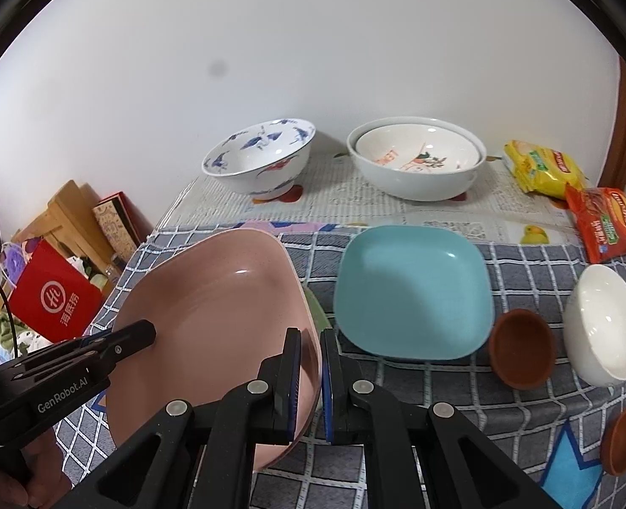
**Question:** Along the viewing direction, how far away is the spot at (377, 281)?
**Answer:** approximately 25.2 cm

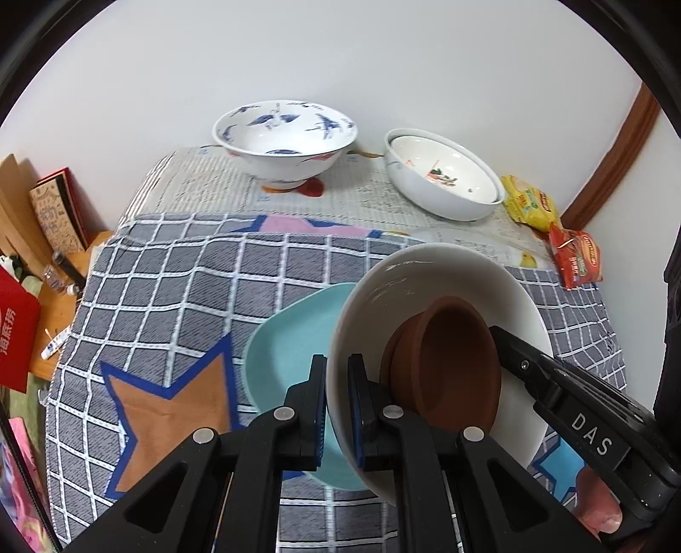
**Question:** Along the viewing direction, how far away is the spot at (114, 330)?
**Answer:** approximately 17.8 cm

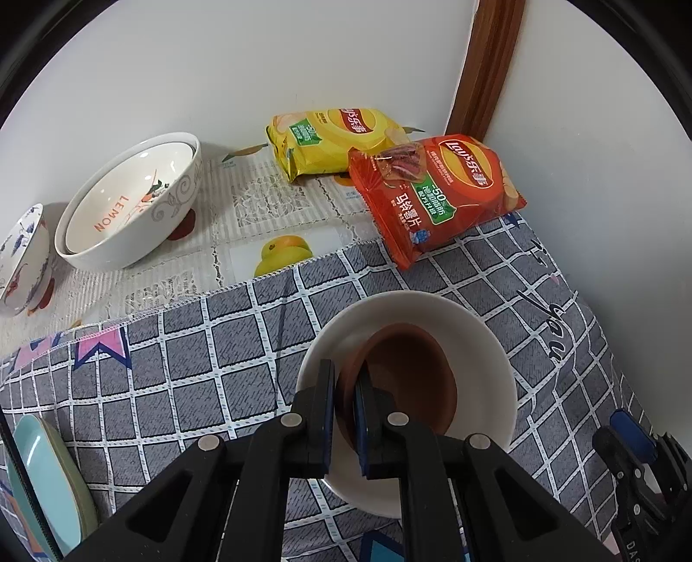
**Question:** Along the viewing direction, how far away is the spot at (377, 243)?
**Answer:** approximately 23.2 cm

